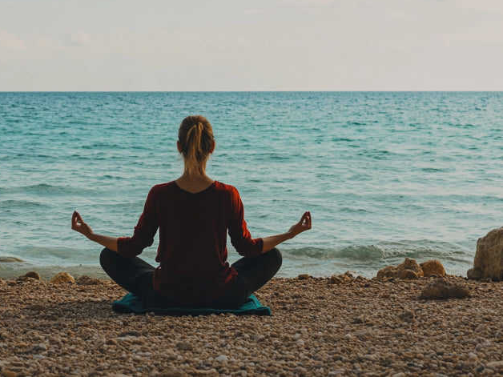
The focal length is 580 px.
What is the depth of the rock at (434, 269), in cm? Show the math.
Edges: (420, 268), (444, 268)
True span ~ 29.1 cm
Apparent span = 444 - 420 = 24 px
Distance = focal length * true span / apparent span = 580 * 29.1 / 24 = 703.2 cm
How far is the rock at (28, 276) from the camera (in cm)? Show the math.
Edges: (16, 279), (40, 277)
True span ~ 29.4 cm
Apparent span = sqrt((40 - 16)**2 + (279 - 277)**2) = 24 px
Distance = focal length * true span / apparent span = 580 * 29.4 / 24 = 710.5 cm
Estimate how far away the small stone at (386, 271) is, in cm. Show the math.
Edges: (377, 272), (396, 271)
True span ~ 24.0 cm
Apparent span = sqrt((396 - 377)**2 + (272 - 271)**2) = 19 px
Distance = focal length * true span / apparent span = 580 * 24.0 / 19 = 732.6 cm
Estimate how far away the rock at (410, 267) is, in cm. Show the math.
Edges: (396, 267), (421, 267)
True span ~ 29.6 cm
Apparent span = 421 - 396 = 25 px
Distance = focal length * true span / apparent span = 580 * 29.6 / 25 = 686.7 cm
